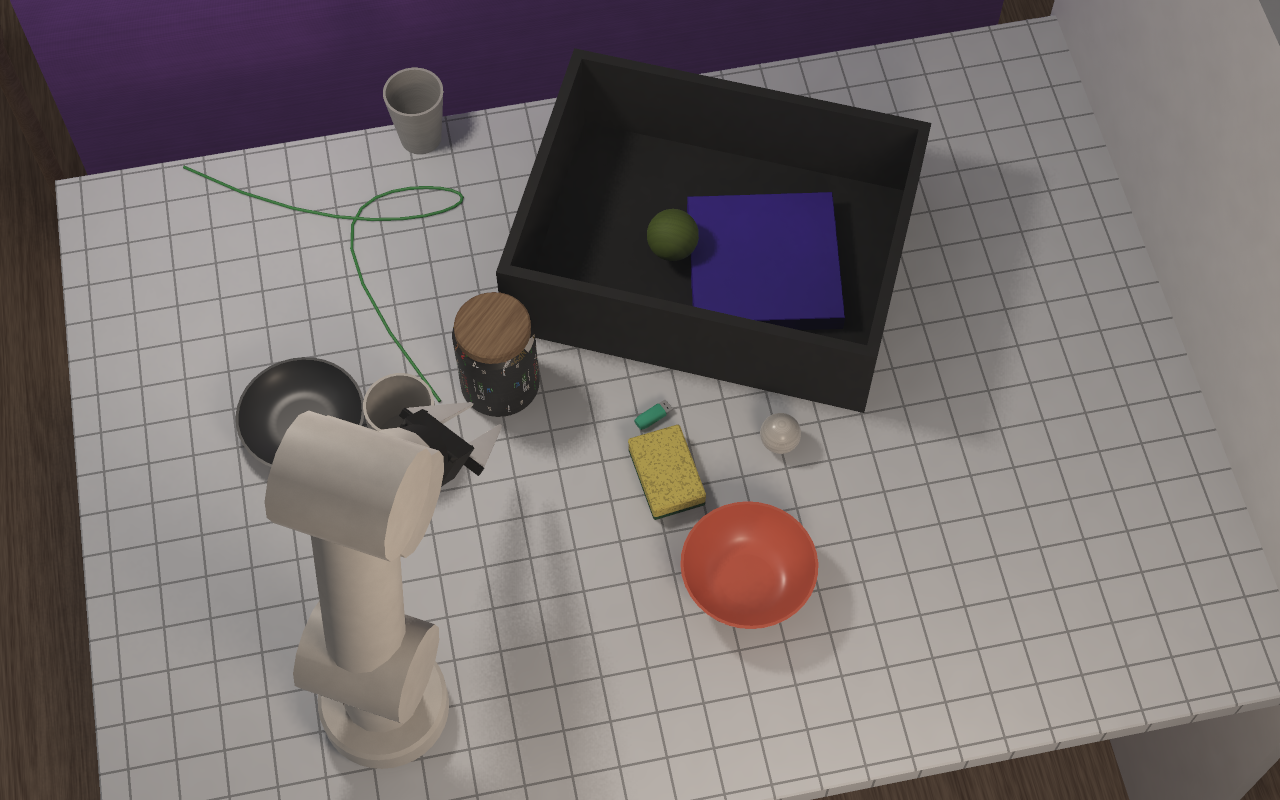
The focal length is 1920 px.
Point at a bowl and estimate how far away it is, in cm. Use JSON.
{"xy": [749, 565], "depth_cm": 195.6}
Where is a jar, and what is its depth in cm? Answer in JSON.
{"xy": [496, 354], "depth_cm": 193.0}
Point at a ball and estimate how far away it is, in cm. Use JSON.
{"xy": [780, 433], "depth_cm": 198.6}
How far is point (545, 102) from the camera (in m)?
2.235
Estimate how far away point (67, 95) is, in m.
2.328
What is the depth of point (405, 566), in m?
1.961
